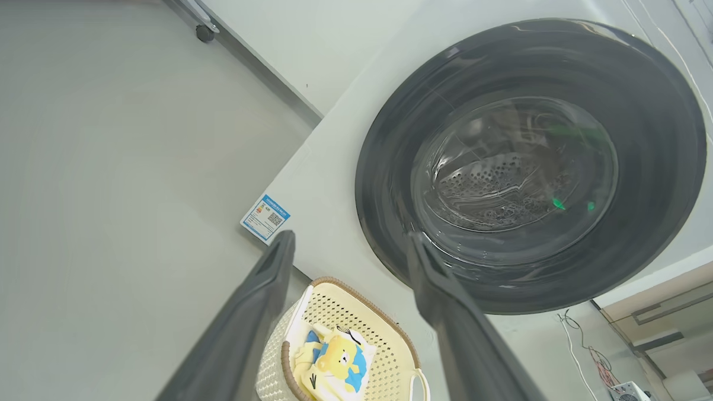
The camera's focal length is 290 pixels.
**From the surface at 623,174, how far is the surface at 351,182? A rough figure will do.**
My estimate is 415mm.

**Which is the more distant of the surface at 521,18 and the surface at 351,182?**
Looks like the surface at 351,182.

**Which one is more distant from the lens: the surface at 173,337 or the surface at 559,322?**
The surface at 559,322 sits farther back.

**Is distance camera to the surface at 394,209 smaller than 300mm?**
No

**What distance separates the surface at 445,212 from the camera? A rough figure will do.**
Looks like 565mm.

